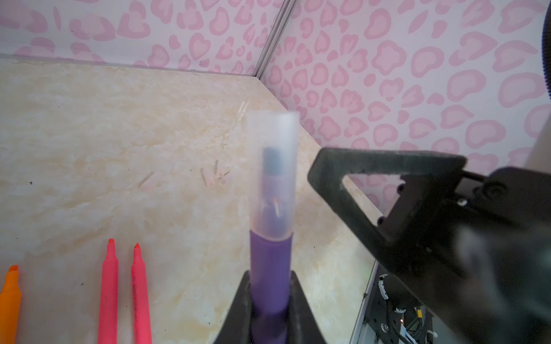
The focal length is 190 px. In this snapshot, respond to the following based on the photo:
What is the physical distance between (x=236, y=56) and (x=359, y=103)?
0.465 meters

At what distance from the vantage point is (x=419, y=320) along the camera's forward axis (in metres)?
0.413

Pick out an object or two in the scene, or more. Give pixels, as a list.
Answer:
- orange pen (9, 304)
- pale translucent pen cap (273, 173)
- purple pen (270, 265)

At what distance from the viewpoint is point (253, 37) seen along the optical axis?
2.299 feet

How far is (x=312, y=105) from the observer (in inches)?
29.76

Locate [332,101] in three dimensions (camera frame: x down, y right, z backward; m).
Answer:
(-0.240, 0.235, -0.704)

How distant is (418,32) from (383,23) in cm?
9.5

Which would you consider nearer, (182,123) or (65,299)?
(65,299)

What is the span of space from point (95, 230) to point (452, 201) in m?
0.359

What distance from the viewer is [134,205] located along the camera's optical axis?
290mm

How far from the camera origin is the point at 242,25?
637mm

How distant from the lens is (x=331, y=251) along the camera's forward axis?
43.3cm

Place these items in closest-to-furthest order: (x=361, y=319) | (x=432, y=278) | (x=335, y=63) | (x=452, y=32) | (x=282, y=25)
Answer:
(x=432, y=278)
(x=361, y=319)
(x=452, y=32)
(x=335, y=63)
(x=282, y=25)

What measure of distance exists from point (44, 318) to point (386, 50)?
2.744 ft

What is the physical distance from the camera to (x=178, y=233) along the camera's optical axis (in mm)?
297

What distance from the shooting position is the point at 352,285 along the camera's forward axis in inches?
15.90

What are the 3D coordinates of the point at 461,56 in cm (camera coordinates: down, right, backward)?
(-27.2, 48.7, -48.7)

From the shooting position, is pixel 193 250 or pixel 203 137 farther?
pixel 203 137
